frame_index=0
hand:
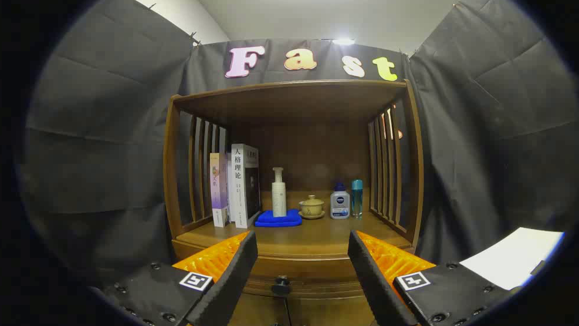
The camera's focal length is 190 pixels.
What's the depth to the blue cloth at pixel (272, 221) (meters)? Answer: 0.527
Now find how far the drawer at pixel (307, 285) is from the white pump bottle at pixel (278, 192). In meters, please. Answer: 0.331
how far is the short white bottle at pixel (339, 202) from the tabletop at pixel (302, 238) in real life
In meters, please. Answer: 0.197
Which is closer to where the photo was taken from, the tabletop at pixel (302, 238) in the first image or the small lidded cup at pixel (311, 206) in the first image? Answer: tabletop
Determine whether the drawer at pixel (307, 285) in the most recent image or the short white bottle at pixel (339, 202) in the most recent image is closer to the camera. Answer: drawer
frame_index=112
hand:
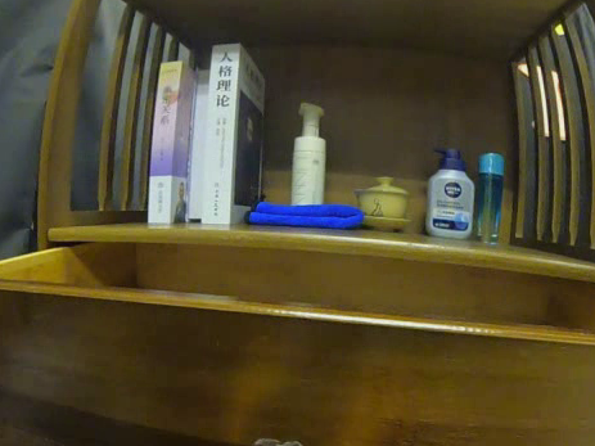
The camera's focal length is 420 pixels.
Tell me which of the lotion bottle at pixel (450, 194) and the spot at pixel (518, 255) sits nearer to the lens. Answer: spot at pixel (518, 255)
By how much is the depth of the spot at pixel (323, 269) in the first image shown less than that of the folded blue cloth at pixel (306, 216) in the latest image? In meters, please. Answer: 0.183
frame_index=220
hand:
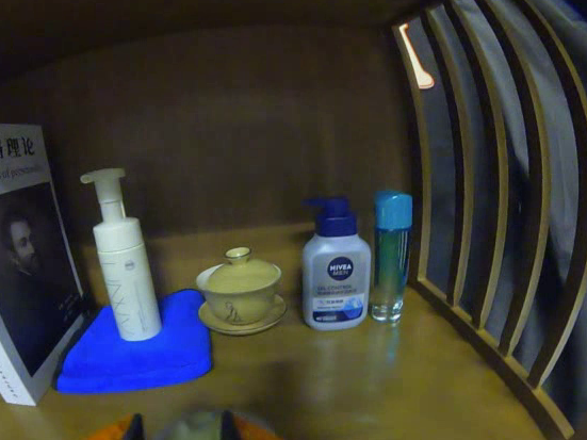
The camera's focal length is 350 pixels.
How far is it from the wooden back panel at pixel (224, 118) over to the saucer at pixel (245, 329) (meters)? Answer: 0.244
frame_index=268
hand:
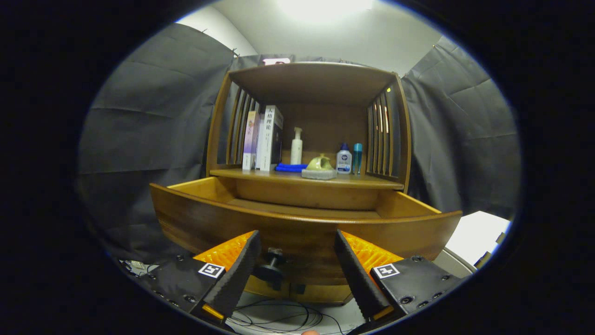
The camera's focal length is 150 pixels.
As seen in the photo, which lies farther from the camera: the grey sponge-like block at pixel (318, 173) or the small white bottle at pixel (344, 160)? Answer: small white bottle
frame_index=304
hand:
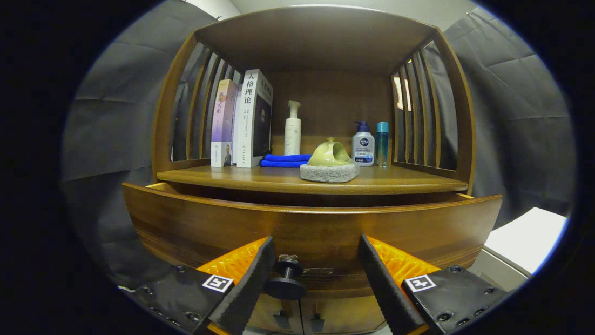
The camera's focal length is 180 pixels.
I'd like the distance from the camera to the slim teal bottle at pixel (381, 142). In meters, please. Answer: 0.442
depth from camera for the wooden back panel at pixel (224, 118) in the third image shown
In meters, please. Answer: 0.351
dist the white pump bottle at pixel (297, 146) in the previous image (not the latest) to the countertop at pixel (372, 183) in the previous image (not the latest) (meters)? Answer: 0.351
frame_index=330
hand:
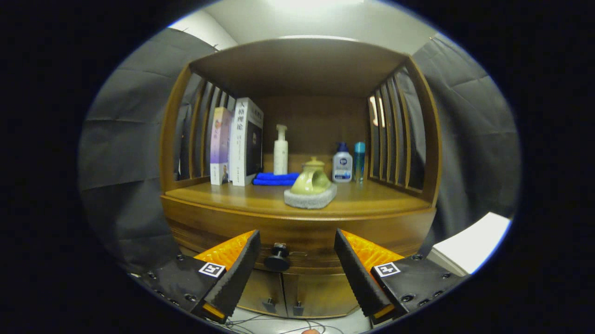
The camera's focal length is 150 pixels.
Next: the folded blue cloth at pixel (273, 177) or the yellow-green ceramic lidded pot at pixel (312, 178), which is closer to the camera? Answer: yellow-green ceramic lidded pot
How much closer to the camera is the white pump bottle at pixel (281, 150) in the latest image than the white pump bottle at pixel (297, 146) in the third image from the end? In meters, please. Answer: 0.145
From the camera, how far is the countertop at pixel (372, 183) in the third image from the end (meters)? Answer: 0.340
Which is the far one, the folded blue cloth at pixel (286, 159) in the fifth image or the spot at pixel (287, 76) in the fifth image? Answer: spot at pixel (287, 76) in the fifth image
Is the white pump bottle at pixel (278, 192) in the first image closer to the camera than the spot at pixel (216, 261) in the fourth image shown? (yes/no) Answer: No.
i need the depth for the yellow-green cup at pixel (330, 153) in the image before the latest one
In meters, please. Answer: 0.232
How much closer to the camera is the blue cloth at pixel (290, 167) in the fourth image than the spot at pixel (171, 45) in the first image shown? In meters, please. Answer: 0.413
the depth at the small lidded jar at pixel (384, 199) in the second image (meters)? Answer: 0.553
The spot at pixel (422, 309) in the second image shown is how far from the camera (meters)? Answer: 0.400
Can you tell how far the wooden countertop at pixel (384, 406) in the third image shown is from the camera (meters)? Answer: 0.215
